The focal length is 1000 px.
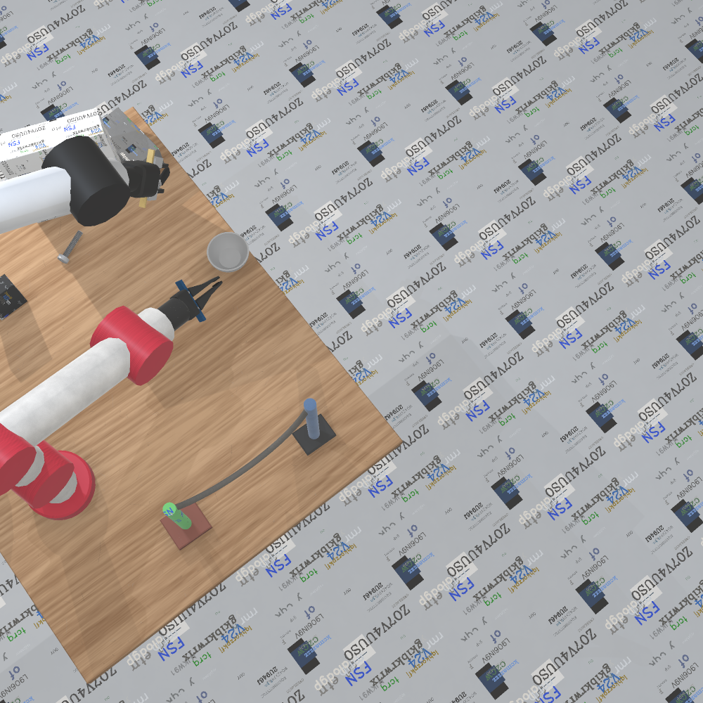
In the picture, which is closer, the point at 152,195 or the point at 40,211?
the point at 40,211

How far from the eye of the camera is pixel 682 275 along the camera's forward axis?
3021mm

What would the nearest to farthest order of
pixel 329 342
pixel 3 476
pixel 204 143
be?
pixel 3 476 < pixel 329 342 < pixel 204 143

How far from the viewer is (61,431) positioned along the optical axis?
6.298 ft

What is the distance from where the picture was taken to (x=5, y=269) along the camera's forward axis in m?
2.020

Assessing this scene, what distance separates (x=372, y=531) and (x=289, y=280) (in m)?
0.790

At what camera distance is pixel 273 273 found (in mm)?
3017

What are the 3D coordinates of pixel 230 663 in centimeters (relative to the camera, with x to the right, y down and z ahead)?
(-32.5, 83.7, 267.9)

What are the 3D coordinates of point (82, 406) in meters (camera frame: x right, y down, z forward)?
(-0.437, 0.090, 1.624)

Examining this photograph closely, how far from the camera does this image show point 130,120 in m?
2.040

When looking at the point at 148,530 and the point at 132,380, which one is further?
the point at 148,530

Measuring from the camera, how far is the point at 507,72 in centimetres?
323.1

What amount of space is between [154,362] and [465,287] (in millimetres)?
1466

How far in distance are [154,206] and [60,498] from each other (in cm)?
63.0

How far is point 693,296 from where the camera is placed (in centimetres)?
300.2

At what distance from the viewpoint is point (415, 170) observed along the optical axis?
312.3cm

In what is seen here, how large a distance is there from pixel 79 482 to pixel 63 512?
61mm
